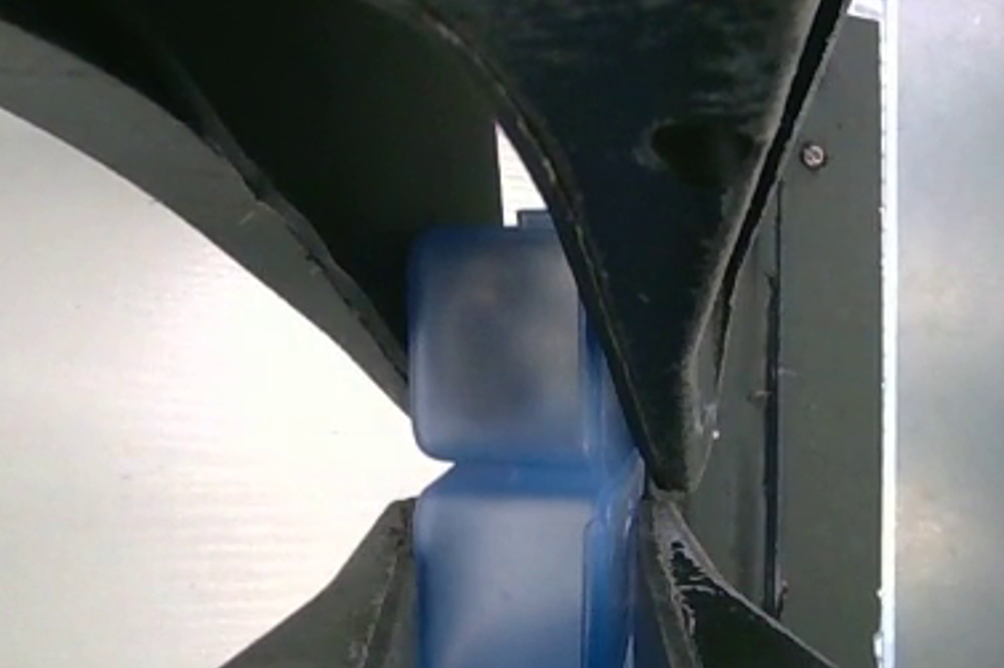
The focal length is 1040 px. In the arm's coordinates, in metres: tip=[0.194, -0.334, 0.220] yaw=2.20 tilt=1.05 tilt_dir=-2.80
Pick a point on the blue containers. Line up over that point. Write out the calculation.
Blue containers: at (520, 578)
Where the gripper would land: (539, 525)
Offset right in the image ≈ -0.016 m
Offset up in the image ≈ -0.005 m
Image right, in the arm's axes = (cos(yaw), sin(yaw)) = (cos(2.20), sin(2.20)) = (-0.589, 0.808)
Image up, in the arm's axes = (-sin(yaw), cos(yaw)) = (-0.808, -0.589)
Move = offset right × image right + offset up × image up = -0.016 × (-0.589, 0.808) + (-0.005) × (-0.808, -0.589) = (0.013, -0.010) m
Goal = tip + move = (0.194, -0.334) + (0.013, -0.010) = (0.207, -0.344) m
Distance to move = √(0.013² + (-0.010)²) = 0.016 m
Lined up already (within 0.02 m)? 0.016 < 0.02, so yes
